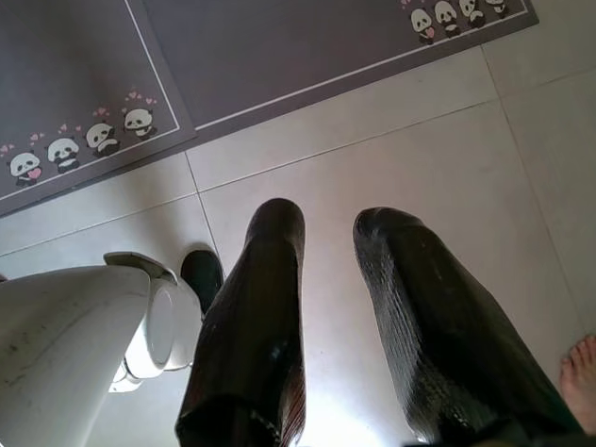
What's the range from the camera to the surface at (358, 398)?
0.628 meters

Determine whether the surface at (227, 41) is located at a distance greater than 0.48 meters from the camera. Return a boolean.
true

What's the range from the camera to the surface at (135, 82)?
0.628 meters

